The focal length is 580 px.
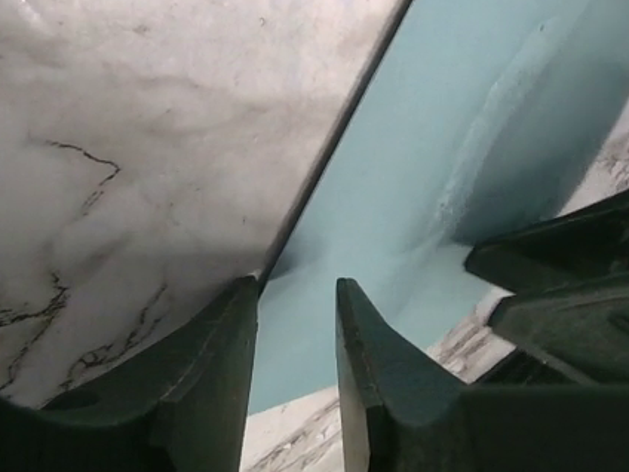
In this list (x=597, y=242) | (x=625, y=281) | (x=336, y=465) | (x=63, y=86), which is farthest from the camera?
(x=336, y=465)

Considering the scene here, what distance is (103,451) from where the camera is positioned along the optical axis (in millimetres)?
49

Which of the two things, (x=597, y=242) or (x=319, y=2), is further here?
(x=597, y=242)

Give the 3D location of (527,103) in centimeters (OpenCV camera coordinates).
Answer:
(7.6, -4.8, 20.5)

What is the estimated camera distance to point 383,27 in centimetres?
12.8

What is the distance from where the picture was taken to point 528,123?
21.7cm

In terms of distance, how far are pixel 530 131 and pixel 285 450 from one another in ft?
0.535

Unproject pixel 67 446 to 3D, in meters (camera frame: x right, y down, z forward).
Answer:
(-0.019, 0.016, 0.044)

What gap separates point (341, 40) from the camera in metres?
0.122

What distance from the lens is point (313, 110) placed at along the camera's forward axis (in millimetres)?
129

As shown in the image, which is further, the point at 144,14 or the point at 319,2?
the point at 319,2

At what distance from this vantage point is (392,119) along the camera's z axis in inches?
5.90

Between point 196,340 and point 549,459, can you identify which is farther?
point 196,340

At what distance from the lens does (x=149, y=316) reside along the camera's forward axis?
0.132m

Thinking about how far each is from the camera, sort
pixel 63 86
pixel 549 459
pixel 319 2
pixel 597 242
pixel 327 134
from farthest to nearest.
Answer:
pixel 597 242
pixel 327 134
pixel 319 2
pixel 63 86
pixel 549 459

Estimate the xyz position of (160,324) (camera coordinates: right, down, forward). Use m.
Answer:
(-0.036, 0.020, 0.137)

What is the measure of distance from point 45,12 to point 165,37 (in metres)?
0.020

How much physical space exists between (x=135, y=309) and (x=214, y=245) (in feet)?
0.072

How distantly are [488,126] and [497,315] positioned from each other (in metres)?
0.062

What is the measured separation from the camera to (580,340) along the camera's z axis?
0.185 metres

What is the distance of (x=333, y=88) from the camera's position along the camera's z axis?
12.9 centimetres

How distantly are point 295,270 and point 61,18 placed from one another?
9.5 centimetres

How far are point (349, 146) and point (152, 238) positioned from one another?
5.4 cm
